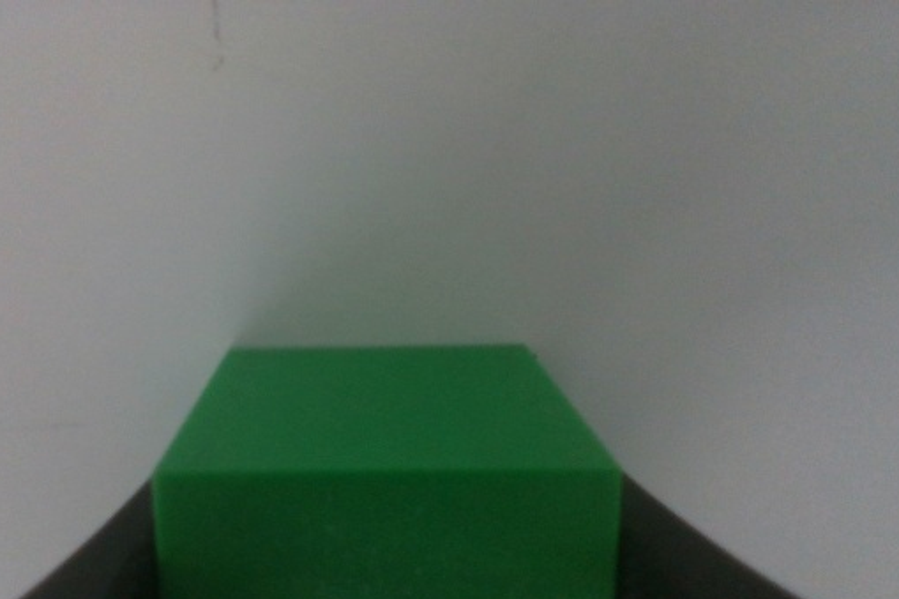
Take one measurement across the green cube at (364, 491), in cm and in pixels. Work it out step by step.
Real size ≈ 5.4 cm
Edges: (154, 491), (619, 491)
Size in pixels = 619 − 154 = 465 px
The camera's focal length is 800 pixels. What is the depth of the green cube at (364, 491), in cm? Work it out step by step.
Distance = focal length × real size ÷ size in pixels = 800 × 5.4 ÷ 465 = 9.3 cm
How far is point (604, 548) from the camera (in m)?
0.09
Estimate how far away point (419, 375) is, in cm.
12.7
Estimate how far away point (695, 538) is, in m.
0.09
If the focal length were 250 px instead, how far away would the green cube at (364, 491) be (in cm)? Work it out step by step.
Distance = focal length × real size ÷ size in pixels = 250 × 5.4 ÷ 465 = 2.9 cm
